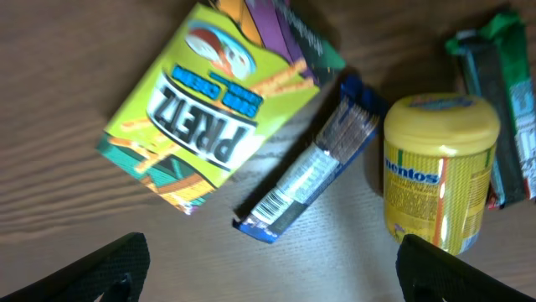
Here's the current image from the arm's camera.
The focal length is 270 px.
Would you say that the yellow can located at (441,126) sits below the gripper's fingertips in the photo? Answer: no
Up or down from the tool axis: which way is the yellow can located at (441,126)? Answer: up
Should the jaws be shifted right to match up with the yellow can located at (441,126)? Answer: yes
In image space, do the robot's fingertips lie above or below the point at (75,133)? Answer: below
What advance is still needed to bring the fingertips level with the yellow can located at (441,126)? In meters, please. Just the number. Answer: 0.058
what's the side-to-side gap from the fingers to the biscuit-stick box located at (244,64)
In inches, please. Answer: 0.5 left
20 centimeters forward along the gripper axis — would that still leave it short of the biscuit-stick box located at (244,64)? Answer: no
